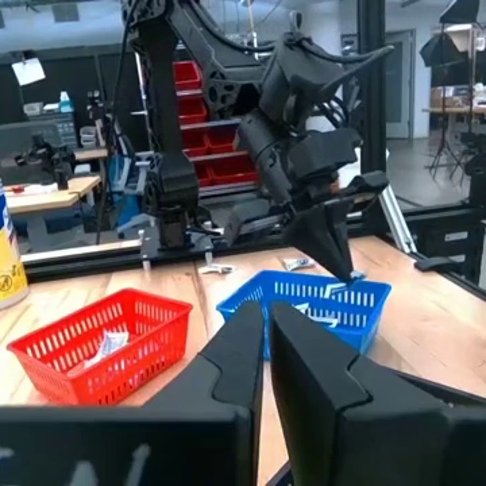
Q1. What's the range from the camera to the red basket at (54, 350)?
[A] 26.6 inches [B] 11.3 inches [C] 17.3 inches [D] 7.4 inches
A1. C

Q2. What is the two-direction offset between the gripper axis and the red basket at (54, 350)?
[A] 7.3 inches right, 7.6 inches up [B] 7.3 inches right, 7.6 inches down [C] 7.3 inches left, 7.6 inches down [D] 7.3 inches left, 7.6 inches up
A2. C

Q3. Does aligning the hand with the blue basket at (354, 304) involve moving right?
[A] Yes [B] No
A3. A

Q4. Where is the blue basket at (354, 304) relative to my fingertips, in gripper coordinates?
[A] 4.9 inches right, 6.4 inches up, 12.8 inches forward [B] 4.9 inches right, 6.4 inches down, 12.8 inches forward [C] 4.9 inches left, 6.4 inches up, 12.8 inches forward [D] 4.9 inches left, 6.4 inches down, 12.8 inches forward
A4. B

